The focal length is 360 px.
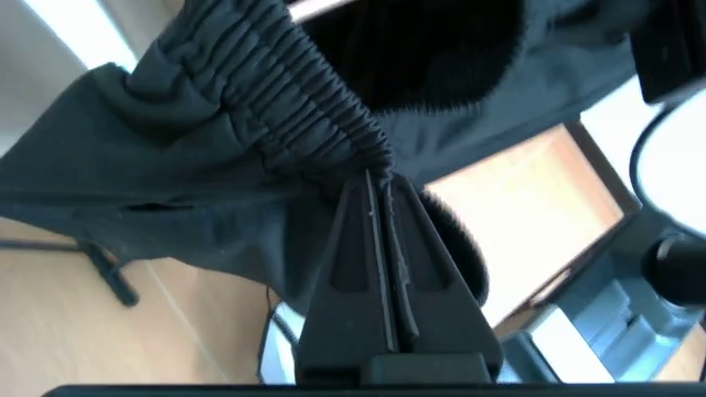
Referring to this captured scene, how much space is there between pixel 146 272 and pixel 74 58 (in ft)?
2.28

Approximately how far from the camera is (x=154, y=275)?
44.91 inches

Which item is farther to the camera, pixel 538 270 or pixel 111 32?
pixel 538 270

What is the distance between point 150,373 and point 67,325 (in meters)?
0.28

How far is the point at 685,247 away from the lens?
1.331 feet

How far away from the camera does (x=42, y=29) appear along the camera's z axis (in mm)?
575

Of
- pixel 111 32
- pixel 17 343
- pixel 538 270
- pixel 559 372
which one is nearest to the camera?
pixel 559 372

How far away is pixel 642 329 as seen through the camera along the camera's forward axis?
16.77 inches

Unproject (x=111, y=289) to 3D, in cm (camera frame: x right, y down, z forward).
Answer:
(-72.9, 27.5, 110.4)

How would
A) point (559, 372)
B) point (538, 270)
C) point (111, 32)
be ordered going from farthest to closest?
point (538, 270) → point (111, 32) → point (559, 372)

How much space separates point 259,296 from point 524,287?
1.00 metres

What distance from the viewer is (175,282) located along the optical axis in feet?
3.78

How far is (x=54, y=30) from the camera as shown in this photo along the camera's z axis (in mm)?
592

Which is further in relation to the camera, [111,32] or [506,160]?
[506,160]

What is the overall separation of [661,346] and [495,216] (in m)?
1.03

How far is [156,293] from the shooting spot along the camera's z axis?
1133mm

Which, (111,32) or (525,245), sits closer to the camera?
(111,32)

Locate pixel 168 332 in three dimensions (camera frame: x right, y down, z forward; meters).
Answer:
(-0.562, 0.413, 1.119)

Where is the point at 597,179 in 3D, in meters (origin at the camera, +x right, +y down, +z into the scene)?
(1.089, -0.093, 1.560)

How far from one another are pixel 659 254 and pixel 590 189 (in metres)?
1.31

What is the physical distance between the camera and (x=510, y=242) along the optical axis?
4.680 ft

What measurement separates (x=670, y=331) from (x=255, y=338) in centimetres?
104.9

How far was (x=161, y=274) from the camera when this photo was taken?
114.8 cm
